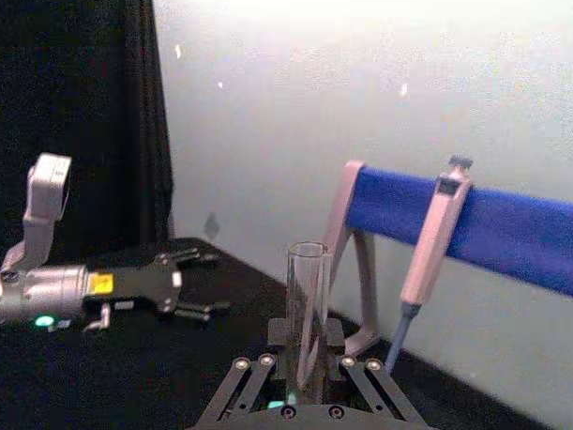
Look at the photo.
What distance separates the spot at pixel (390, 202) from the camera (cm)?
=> 39.0 centimetres.
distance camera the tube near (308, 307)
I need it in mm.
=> 139 millimetres or so.
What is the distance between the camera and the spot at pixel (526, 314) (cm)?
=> It's about 41.3 centimetres away.
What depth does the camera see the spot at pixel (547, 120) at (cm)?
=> That's 37.2 centimetres.
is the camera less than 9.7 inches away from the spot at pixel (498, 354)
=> No.
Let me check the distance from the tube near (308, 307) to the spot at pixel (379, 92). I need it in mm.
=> Estimated: 439 millimetres.
